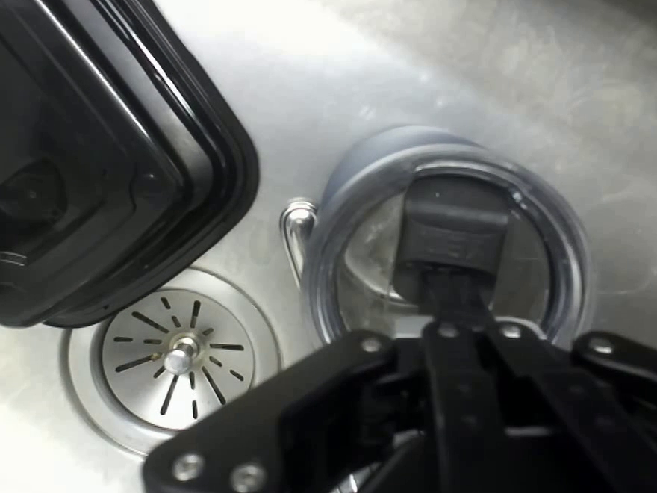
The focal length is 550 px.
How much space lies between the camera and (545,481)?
0.267ft

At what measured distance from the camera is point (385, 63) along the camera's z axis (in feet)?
0.80

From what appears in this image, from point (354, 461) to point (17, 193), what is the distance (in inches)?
6.74

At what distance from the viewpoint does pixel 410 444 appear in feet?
0.31

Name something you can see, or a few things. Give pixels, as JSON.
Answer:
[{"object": "clear round lid", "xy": [377, 243]}]

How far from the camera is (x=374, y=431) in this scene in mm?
123

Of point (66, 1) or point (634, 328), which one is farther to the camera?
point (634, 328)

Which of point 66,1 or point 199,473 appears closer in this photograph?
point 199,473

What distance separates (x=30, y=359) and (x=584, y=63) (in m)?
0.31

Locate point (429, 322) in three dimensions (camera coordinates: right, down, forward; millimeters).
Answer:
(25, 19, 136)

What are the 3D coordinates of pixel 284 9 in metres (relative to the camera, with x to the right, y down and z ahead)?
(-0.019, -0.104, 0.240)

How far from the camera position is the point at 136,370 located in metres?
0.29

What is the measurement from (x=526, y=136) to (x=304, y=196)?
4.22 inches

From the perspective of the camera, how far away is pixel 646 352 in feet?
0.38

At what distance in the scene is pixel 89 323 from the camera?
27.9cm

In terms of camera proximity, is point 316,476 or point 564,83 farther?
point 564,83

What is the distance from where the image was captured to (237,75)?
0.25 m

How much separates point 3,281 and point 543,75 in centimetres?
24.6
